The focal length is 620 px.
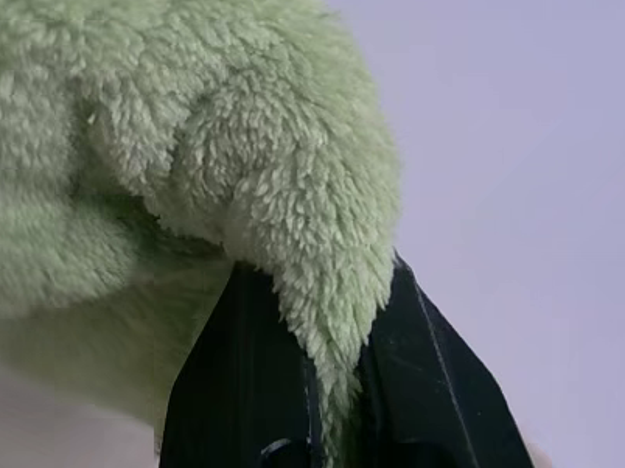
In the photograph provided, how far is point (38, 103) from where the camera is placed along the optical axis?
0.219 feet

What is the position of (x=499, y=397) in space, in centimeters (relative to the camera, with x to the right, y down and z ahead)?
(2.0, 1.7, 6.8)

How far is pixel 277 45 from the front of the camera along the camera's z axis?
0.070 meters

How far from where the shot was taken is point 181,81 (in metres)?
0.068

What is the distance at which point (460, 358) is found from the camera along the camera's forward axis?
0.226 ft

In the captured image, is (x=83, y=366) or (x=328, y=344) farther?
(x=83, y=366)

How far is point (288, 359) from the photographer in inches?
2.58

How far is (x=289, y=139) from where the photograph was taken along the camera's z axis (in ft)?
0.221

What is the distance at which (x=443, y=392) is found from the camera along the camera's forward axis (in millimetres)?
66

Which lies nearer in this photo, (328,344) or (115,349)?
(328,344)

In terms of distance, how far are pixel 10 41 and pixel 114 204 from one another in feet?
0.080

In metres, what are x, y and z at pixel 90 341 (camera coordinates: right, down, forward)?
(-0.034, 0.017, 0.093)

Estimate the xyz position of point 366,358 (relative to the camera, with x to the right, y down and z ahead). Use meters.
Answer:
(0.006, 0.013, 0.068)

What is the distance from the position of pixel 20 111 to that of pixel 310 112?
3.3 centimetres

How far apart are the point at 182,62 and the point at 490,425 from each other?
0.167 ft

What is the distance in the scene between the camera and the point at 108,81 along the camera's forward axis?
0.065m

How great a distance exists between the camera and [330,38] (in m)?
0.074

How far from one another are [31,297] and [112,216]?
16mm

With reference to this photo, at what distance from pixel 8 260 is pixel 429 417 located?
0.176ft

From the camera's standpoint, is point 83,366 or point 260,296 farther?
point 83,366
